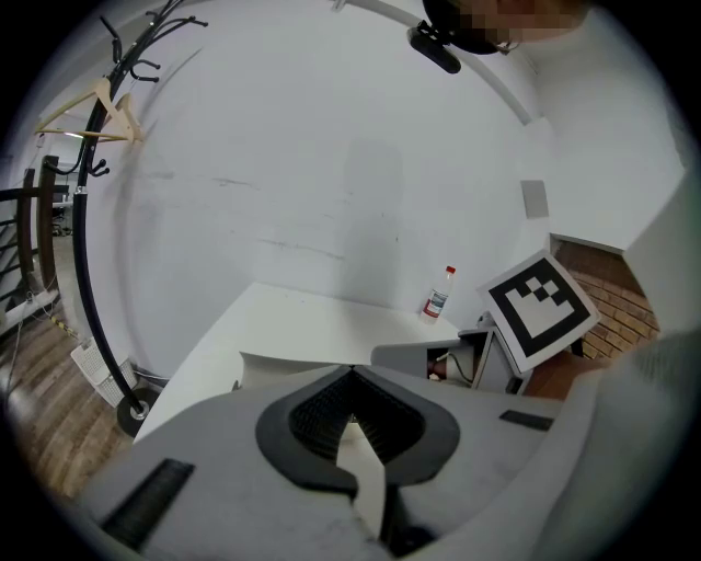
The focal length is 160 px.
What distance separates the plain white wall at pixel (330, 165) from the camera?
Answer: about 454 mm
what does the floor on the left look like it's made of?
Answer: it looks like wood or wood-effect planks.
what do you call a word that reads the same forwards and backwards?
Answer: a palindrome
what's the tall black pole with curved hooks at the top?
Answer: a coat rack
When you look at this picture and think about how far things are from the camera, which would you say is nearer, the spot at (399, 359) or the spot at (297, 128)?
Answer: the spot at (399, 359)
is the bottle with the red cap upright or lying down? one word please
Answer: upright
